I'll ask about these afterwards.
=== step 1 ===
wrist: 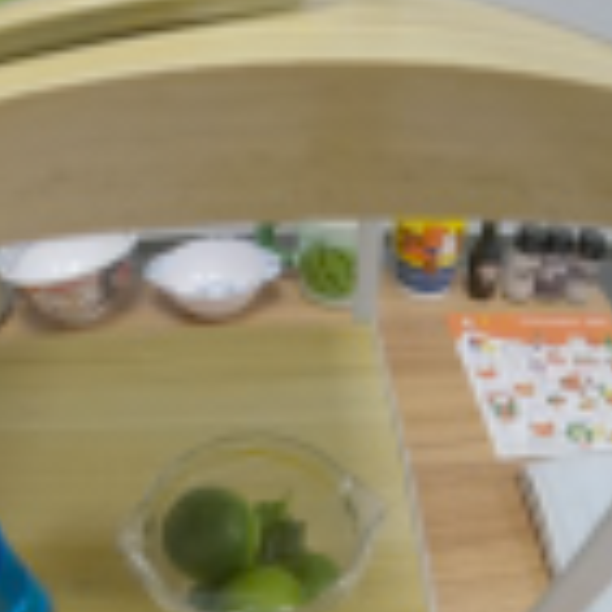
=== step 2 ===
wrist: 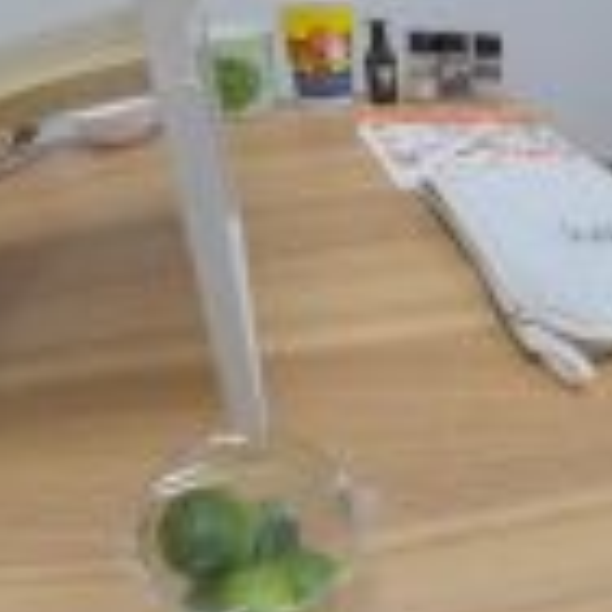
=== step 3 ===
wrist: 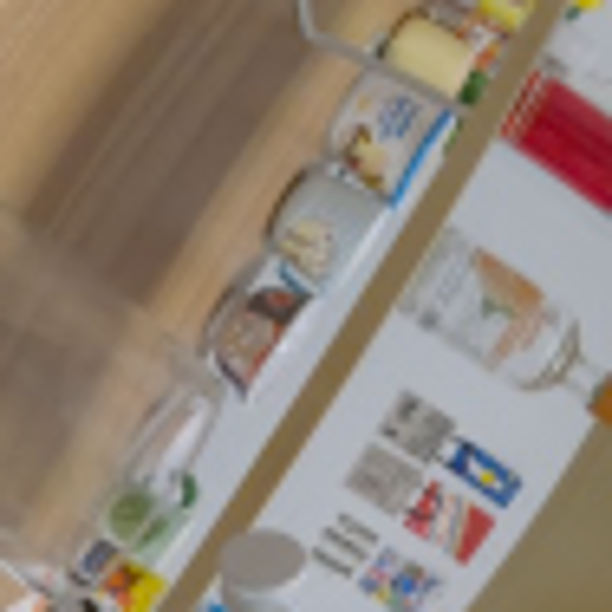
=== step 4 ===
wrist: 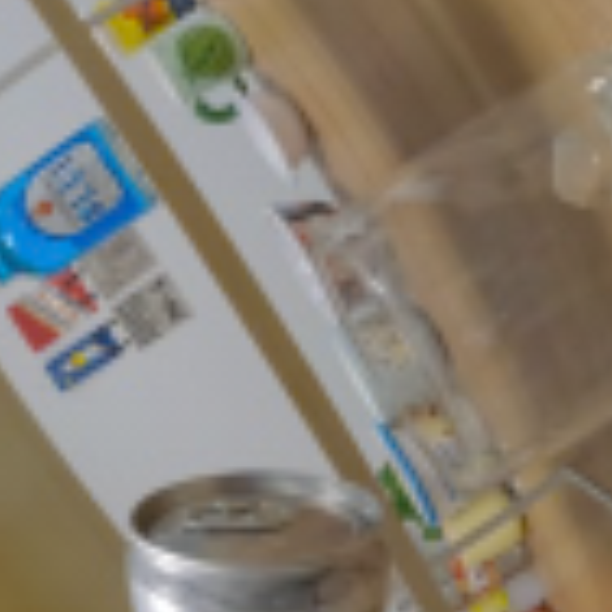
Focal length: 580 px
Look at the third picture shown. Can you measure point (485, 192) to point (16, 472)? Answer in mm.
2141 mm.
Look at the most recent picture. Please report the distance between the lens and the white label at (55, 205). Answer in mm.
173 mm.
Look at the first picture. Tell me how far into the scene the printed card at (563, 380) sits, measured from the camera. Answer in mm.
494 mm.
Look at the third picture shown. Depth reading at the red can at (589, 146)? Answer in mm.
200 mm.
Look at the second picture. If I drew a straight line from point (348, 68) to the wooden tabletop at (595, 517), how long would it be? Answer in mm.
499 mm.
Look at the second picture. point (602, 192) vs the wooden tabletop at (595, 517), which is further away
Point (602, 192).
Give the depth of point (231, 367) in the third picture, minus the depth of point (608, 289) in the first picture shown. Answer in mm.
-1426 mm.
